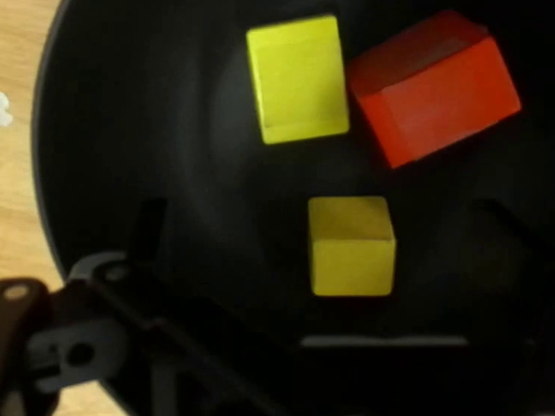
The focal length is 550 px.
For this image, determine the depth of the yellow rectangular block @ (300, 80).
0.170 m.
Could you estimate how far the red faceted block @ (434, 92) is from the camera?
0.157 m.
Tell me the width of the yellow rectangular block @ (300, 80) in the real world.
0.028 m.
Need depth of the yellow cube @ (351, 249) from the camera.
0.180 m.
